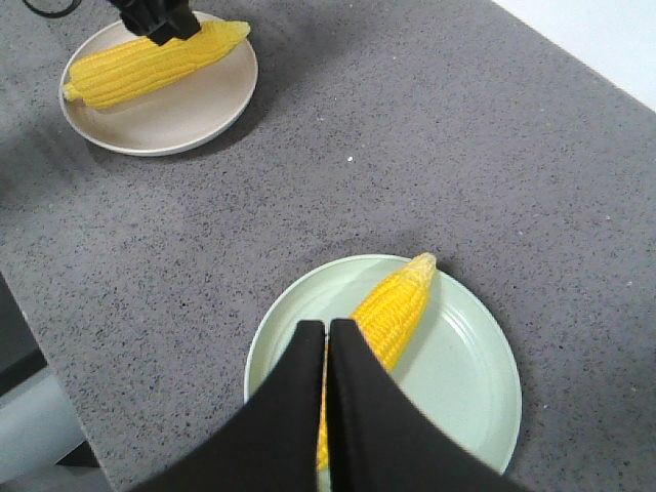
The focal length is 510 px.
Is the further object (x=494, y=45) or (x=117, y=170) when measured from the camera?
(x=494, y=45)

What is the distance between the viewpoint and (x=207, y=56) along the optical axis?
0.515 meters

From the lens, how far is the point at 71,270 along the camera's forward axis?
0.438m

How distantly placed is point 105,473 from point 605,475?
35.2 centimetres

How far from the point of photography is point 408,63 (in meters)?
0.560

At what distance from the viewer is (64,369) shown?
39.8 centimetres

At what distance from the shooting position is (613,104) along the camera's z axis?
0.530m

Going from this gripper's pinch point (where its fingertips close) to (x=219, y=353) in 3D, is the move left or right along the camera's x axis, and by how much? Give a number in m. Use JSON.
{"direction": "left", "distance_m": 0.087}

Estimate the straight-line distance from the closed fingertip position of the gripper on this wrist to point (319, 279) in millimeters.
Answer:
288

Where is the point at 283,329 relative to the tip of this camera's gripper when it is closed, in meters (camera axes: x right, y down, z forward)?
(-0.036, 0.047, 0.275)

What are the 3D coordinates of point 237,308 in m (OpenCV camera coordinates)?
(-0.077, 0.064, 0.420)

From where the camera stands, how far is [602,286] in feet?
1.410

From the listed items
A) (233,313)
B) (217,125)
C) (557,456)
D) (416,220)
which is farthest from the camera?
(217,125)

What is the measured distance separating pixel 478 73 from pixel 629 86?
0.153 meters

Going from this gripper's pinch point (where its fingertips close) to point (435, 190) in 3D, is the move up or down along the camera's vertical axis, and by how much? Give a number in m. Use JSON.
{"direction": "up", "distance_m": 0.068}

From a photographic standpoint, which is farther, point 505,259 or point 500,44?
point 500,44

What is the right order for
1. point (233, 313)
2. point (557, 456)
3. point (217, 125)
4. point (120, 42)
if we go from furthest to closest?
point (120, 42), point (217, 125), point (233, 313), point (557, 456)

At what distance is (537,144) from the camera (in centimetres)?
50.5

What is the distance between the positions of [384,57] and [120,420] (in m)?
0.438

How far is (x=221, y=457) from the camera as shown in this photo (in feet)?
0.212

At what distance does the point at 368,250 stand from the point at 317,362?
1.164ft

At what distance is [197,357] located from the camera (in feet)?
1.313

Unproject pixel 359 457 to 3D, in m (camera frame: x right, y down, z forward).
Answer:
(0.004, 0.029, 0.065)

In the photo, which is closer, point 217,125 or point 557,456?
point 557,456

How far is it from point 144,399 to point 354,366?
342 millimetres

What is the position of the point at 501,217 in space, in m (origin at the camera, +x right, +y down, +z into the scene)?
(0.156, -0.012, 0.463)

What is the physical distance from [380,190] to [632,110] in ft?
0.919
